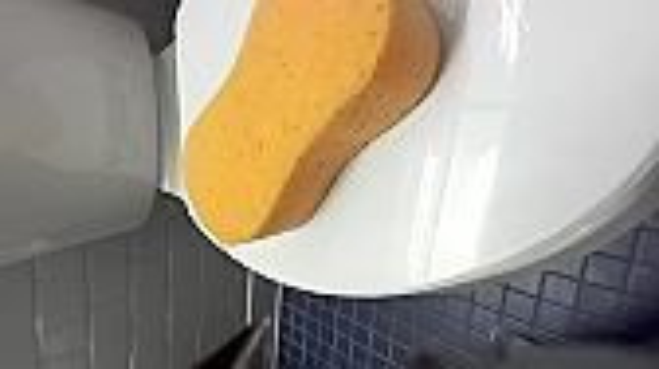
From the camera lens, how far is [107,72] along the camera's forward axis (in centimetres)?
45.2

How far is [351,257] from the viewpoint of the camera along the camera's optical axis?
28.6 centimetres

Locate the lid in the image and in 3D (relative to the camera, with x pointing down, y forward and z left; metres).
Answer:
(511, 178), at (-0.005, 0.207, -0.116)

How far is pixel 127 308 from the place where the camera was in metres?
0.712

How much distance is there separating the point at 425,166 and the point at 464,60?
0.072m

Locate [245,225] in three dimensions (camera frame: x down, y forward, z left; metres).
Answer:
(0.029, 0.262, 0.057)

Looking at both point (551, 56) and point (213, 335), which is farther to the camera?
point (213, 335)

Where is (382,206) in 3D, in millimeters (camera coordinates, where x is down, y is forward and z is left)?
(14, 262, -48)

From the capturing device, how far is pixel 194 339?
2.793 ft

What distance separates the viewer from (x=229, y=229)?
0.272 m

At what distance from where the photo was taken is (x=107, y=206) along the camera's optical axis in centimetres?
48.8

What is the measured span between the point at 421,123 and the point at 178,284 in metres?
0.736

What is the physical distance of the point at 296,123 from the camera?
0.222 metres

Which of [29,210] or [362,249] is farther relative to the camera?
[29,210]

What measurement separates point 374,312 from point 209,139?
0.654 meters

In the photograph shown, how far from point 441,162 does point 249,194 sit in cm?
13.9

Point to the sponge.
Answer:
(296,119)

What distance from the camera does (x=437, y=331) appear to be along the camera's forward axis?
71.2 centimetres

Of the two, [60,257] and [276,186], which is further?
[60,257]
